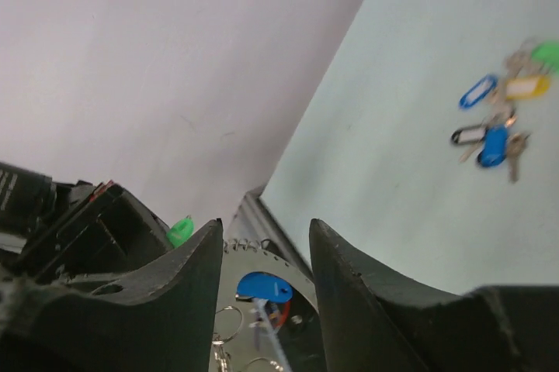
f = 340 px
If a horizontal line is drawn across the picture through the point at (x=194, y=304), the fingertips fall above it.
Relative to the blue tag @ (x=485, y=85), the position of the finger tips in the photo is lower.
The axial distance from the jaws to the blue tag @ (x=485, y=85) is 27.2 centimetres.
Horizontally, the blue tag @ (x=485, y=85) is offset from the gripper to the right.
